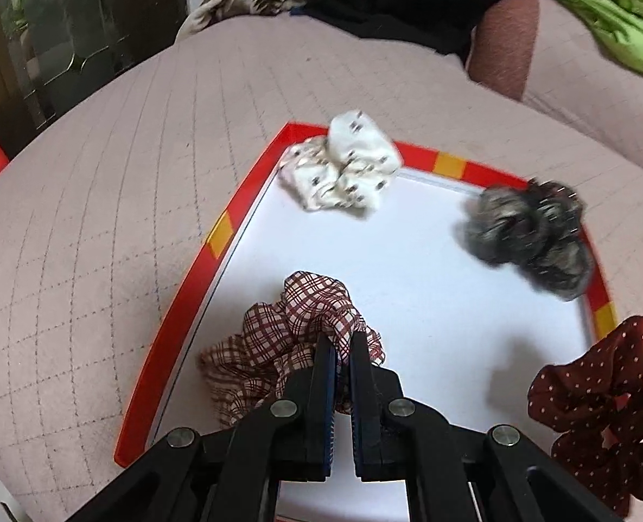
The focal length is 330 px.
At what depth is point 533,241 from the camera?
180 millimetres

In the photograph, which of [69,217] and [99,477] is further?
[69,217]

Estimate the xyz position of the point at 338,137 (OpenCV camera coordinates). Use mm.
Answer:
(10, -80, 207)

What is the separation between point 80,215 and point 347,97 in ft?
1.02

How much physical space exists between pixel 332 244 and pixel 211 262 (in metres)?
0.08

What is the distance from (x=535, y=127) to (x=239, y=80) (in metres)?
0.42

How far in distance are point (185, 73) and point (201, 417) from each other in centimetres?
46.0

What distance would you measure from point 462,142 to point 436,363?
0.26 meters

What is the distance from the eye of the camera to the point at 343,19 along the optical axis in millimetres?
511

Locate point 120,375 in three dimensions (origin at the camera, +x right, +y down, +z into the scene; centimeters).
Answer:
(-11.5, 6.5, 15.7)

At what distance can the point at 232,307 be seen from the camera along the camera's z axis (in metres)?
0.18

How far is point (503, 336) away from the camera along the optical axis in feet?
0.59

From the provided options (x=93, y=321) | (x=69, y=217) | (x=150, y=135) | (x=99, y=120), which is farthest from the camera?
(x=99, y=120)

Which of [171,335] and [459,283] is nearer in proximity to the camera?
[171,335]

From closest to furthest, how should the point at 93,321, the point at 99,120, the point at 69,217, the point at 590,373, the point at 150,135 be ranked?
1. the point at 590,373
2. the point at 93,321
3. the point at 69,217
4. the point at 150,135
5. the point at 99,120

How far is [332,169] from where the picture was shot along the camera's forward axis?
0.22 meters

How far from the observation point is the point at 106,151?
0.29m

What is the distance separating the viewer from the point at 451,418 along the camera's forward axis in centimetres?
15.2

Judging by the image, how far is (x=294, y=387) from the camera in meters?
0.10

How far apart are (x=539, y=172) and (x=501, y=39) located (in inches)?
12.07

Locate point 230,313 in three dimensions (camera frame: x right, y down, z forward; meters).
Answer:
(-0.052, 0.030, 0.183)

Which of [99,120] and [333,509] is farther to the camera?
[99,120]

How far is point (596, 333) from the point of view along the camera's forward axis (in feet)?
0.57
